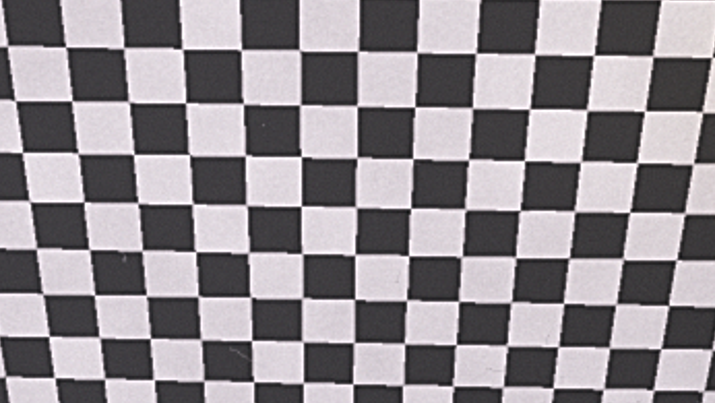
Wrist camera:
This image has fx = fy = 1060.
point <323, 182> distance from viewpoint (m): 0.210
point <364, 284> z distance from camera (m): 0.221
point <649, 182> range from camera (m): 0.210
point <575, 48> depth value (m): 0.197
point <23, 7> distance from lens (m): 0.194
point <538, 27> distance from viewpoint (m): 0.195
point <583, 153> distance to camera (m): 0.207
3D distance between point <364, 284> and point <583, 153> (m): 0.052
